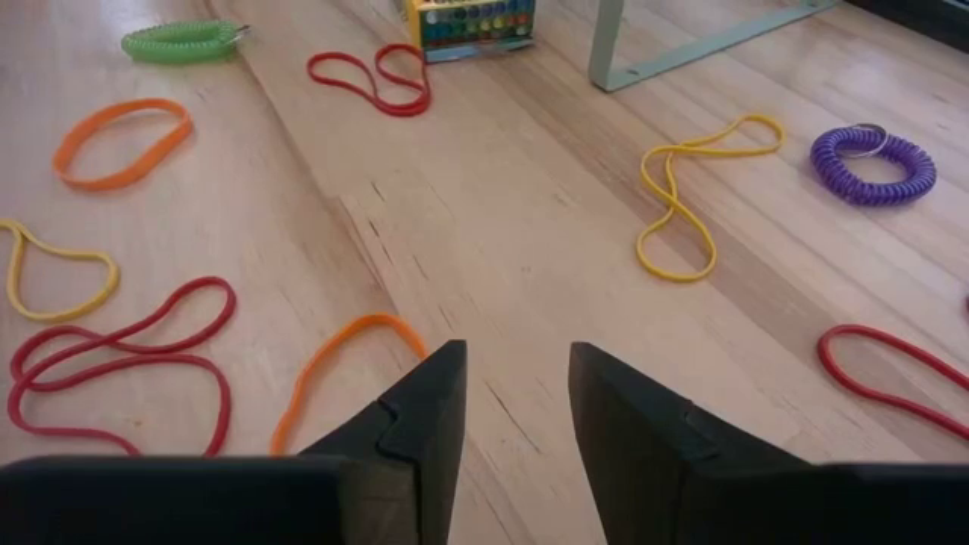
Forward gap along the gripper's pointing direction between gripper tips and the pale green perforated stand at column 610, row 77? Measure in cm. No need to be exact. 20 centimeters.
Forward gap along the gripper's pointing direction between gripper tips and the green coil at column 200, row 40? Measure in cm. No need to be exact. 23 centimeters.
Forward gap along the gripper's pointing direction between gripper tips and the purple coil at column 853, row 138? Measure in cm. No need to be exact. 15 centimeters.
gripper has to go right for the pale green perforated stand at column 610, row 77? Yes.
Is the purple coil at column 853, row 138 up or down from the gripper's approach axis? Up.
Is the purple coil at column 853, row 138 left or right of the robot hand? Right.
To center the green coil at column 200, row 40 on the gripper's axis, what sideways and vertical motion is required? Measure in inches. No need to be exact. 7 inches left and 3 inches up.
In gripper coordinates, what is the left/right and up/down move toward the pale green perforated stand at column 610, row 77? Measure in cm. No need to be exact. 6 centimeters right and 6 centimeters up.
